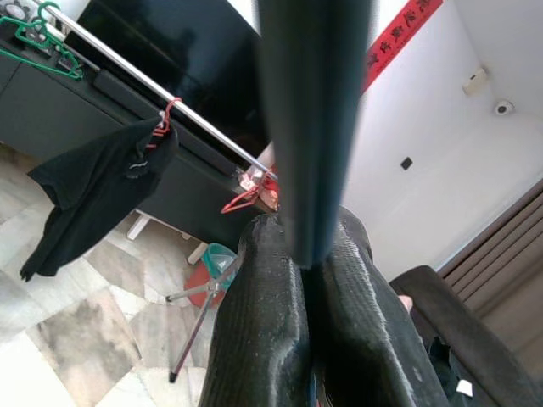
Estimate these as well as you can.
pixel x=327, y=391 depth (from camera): 6 cm.
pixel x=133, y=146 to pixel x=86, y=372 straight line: 71 cm.
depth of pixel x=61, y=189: 87 cm.
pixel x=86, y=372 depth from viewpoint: 105 cm.
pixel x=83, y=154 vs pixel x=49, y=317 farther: Pixel x=49, y=317.
